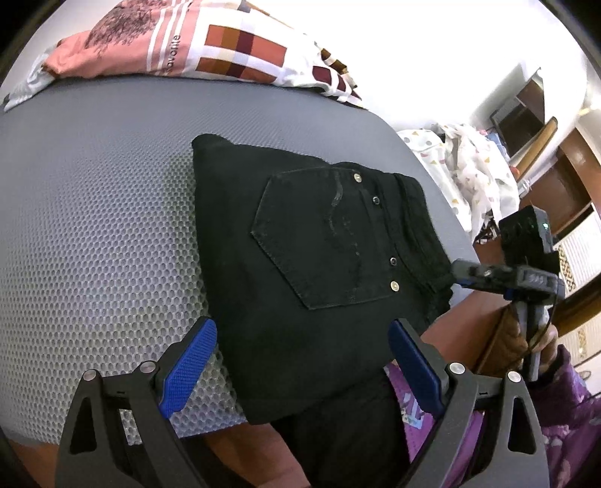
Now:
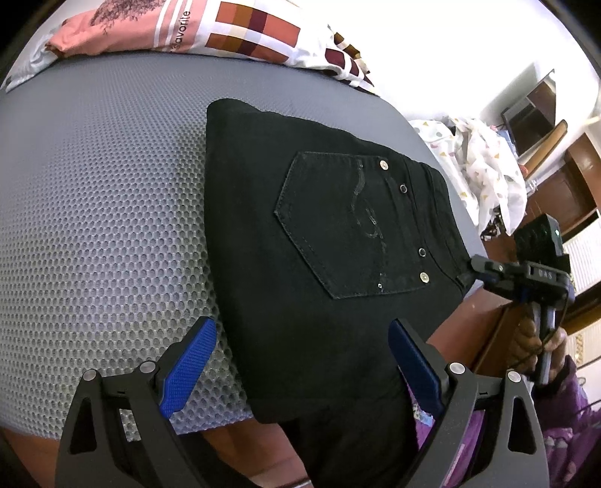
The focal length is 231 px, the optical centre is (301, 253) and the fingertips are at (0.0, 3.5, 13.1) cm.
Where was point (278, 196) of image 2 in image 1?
[253, 218]
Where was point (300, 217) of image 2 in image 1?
[276, 233]
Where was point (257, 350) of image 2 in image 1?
[244, 353]
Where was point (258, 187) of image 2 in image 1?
[236, 210]
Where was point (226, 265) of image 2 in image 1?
[213, 281]
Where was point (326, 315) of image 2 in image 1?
[304, 325]
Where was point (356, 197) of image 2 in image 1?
[333, 209]
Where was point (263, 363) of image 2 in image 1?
[249, 365]
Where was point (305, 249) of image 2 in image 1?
[282, 264]
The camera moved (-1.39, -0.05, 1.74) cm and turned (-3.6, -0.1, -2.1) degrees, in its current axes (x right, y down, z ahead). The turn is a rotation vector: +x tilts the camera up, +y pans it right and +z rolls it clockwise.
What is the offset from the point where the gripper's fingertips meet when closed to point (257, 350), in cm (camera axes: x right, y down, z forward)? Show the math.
Match in image 1: (244, 353)
Lens distortion: too large to triangulate
Depth by eye: about 11.5 cm
Right of the camera: about -2.4 cm
Down from the camera: about 5.2 cm
Offset = (right, down, depth) - fingertips = (-2.4, 5.2, 11.5) - (0.0, 3.5, 13.1) = (-2.4, 1.7, -1.6) cm
Would the fingertips close on that exact spot? maybe
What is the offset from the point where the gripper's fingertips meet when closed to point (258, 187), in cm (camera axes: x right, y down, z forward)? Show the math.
Match in image 1: (236, 210)
Lens distortion: too large to triangulate
Depth by eye: about 14.3 cm
Right of the camera = (x - centre x) * depth / focal length = (258 - 301) * 14.3 / 231 = -2.7 cm
Down from the camera = (y - centre y) * depth / focal length = (187 - 253) * 14.3 / 231 = -4.1 cm
Offset = (right, down, depth) - fingertips = (-2.7, -4.1, 14.3) - (0.0, 3.5, 13.1) = (-2.7, -7.6, 1.2) cm
Would the fingertips close on that exact spot? no
